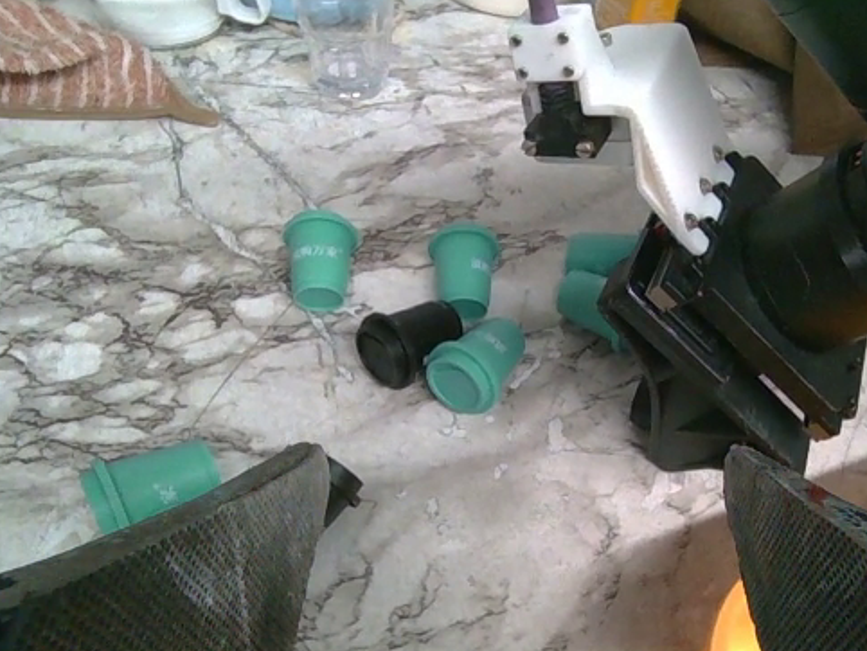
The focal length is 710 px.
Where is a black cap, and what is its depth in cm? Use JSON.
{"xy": [393, 344], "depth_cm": 30.5}
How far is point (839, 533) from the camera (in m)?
0.094
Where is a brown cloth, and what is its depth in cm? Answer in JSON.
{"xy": [29, 62], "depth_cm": 37.8}
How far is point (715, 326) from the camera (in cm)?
23.0
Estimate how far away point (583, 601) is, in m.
0.282
